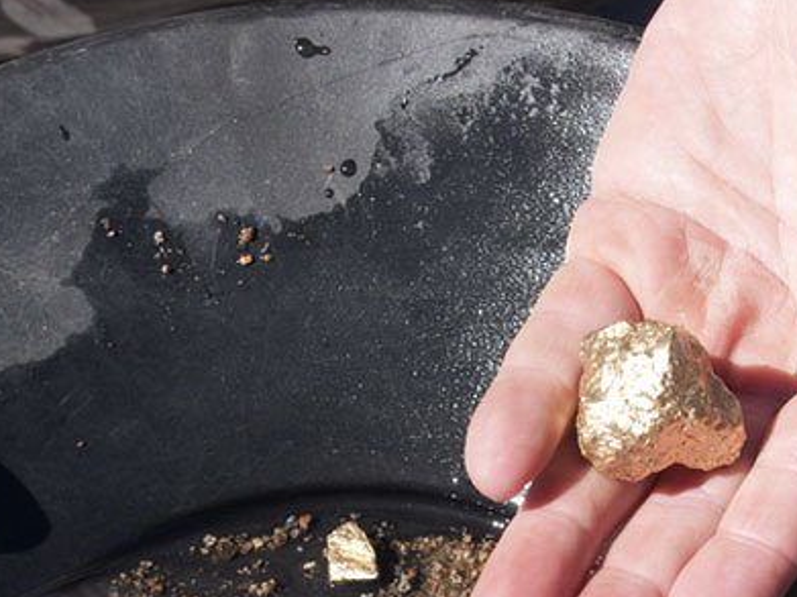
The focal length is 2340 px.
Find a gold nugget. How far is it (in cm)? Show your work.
Location: (653, 404)
Opposite edges: (581, 351), (736, 459)
Apparent size = √((736 - 581)² + (459 - 351)²) = 189 px
Actual size ≈ 4.0 cm
Depth = focal length · actual size / apparent size = 2340 · 4.0 / 189 = 49.5 cm
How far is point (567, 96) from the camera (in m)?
0.572
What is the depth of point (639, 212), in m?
0.548
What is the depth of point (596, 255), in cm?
54.5
